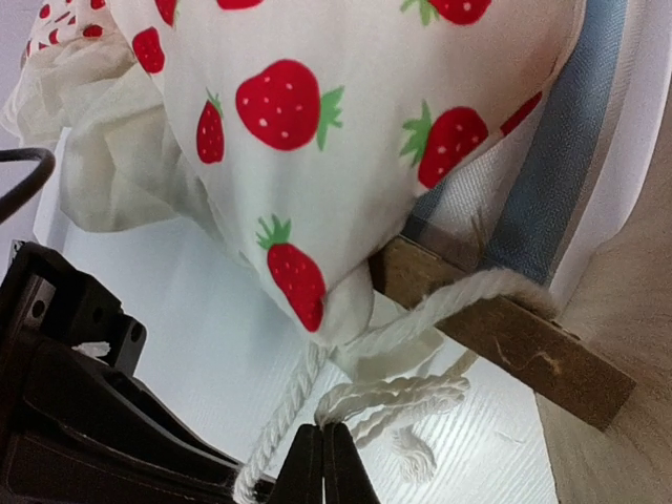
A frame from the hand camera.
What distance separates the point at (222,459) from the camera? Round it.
about 10 cm
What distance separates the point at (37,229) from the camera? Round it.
about 49 cm
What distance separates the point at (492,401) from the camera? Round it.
about 17 cm
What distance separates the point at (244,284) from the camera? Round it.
about 25 cm
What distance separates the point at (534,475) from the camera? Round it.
about 15 cm
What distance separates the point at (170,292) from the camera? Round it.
about 29 cm
